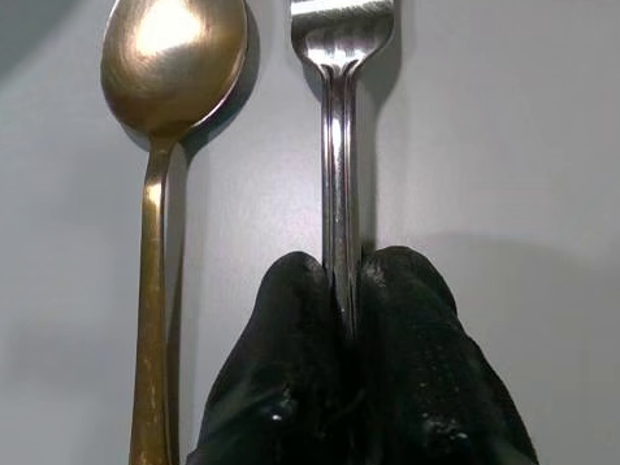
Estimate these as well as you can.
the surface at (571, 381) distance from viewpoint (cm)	10
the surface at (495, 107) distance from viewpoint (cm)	11
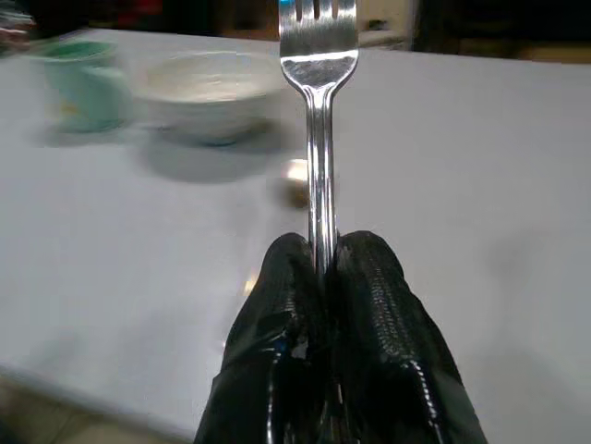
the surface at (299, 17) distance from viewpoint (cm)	12
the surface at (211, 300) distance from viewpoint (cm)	22
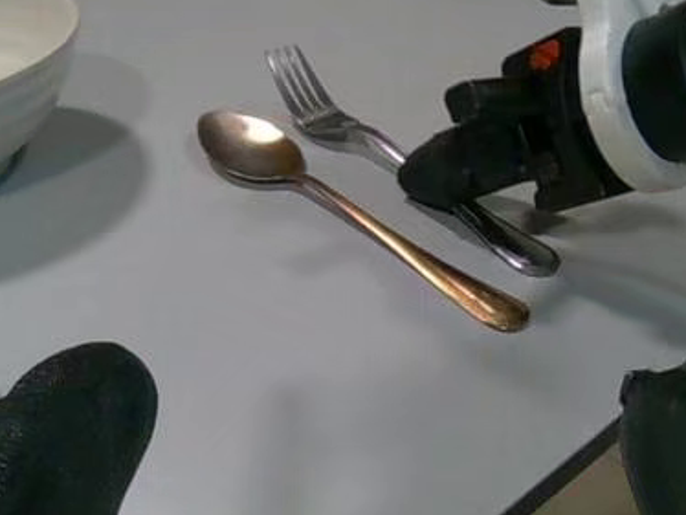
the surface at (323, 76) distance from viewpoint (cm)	41
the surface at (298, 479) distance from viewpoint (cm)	21
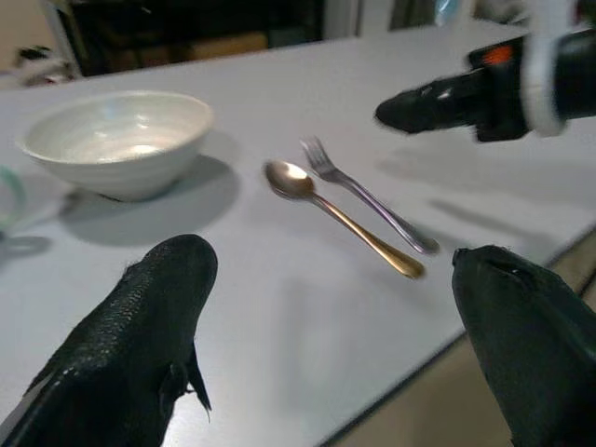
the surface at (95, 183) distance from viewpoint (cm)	29
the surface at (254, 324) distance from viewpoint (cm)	24
